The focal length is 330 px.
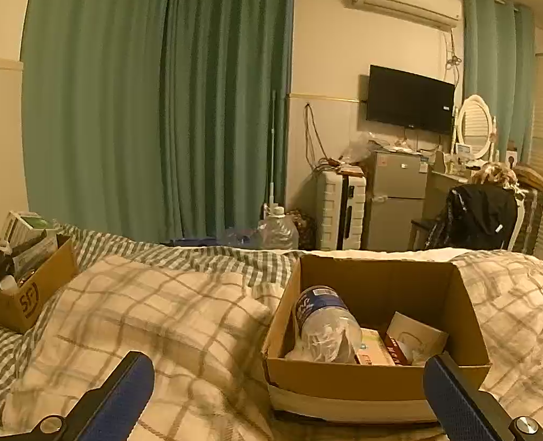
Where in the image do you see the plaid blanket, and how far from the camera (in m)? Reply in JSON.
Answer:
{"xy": [172, 324], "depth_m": 0.349}

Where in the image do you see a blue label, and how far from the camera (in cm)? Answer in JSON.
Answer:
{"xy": [320, 302], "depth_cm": 35.9}

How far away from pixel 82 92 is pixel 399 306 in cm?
134.9

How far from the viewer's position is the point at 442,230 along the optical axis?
146.3 cm

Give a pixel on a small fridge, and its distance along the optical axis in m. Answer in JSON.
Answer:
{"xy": [397, 198], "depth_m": 2.093}

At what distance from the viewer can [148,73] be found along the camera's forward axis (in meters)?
1.93

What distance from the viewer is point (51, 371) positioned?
26.7 centimetres

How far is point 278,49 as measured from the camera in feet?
7.29

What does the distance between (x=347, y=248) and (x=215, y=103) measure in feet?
4.61

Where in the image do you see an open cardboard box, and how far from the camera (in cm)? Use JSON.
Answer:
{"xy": [380, 379], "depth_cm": 25.2}

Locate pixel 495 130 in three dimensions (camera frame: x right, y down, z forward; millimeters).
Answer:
(1858, -823, 2236)

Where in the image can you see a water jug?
(279,229)

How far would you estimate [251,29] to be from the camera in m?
2.18

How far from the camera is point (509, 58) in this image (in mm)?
2088

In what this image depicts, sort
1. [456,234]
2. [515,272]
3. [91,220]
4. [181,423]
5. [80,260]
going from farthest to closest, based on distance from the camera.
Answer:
[456,234], [91,220], [80,260], [515,272], [181,423]

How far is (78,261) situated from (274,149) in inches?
76.66

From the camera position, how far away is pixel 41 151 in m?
0.89

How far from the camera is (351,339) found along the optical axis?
1.125 ft

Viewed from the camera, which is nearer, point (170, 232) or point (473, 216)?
point (473, 216)

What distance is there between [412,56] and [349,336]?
2.55 m

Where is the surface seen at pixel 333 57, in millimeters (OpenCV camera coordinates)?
(439, -1228, 2214)

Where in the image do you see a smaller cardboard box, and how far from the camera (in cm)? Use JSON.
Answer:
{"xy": [25, 292], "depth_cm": 43.7}

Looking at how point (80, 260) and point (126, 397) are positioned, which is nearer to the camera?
point (126, 397)
